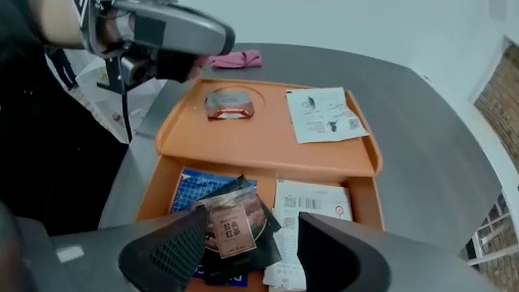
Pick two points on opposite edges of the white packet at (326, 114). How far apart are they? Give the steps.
Physical size: about 7.7 cm
Endpoints: (290, 117), (354, 113)
Size in the image = sqrt((354 - 290)^2 + (117 - 113)^2) = 64 px
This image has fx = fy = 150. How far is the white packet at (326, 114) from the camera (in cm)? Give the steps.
Distance from the camera = focal length * physical size / size in the image = 150 * 7.7 / 64 = 18.0 cm
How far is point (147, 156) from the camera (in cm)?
22.7
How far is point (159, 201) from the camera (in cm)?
14.8
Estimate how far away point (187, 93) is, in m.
0.198
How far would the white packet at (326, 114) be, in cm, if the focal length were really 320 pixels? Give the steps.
Distance from the camera = focal length * physical size / size in the image = 320 * 7.7 / 64 = 38.5 cm
